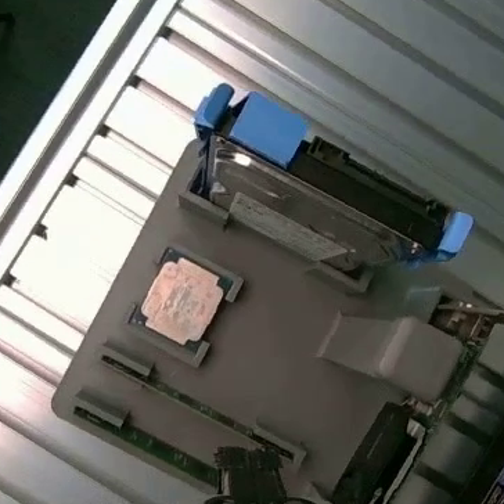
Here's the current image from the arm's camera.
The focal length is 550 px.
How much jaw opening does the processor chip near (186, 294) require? 4.4 cm, roughly.
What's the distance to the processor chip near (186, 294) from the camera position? Close to 34.7 cm.
